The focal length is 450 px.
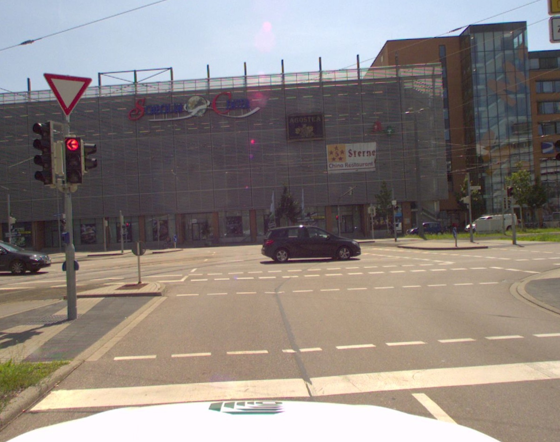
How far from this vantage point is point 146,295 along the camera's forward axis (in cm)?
1040

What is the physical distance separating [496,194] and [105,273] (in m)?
63.3

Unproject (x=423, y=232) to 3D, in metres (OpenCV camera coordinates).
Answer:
(14.27, 1.14, 47.21)

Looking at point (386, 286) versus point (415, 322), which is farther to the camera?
point (386, 286)

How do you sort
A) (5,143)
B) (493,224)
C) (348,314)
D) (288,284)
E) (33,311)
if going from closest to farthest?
1. (348,314)
2. (33,311)
3. (288,284)
4. (493,224)
5. (5,143)

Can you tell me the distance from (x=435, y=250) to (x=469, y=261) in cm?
710

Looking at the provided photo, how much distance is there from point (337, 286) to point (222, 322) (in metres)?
4.96

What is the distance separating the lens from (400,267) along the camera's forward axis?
16.0 metres

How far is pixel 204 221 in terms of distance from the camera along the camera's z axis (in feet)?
178

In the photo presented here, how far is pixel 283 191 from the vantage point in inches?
2198

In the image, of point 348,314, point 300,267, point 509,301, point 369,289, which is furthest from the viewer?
point 300,267

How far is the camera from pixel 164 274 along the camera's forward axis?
15783mm

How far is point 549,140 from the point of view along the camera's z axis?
71803 mm

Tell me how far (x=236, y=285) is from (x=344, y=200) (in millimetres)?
53105

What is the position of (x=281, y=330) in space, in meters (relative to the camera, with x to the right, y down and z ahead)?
(-0.02, 1.64, 6.82)

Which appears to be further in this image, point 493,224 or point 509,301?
point 493,224

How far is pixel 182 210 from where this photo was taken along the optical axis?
63.3 m

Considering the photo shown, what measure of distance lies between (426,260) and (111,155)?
54940 mm

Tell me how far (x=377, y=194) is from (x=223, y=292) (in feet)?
159

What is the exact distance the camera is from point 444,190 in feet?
213

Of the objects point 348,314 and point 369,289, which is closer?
point 348,314

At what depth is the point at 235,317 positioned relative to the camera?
7739mm

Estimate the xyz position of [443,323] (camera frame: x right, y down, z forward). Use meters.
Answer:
(2.50, 1.57, 7.24)
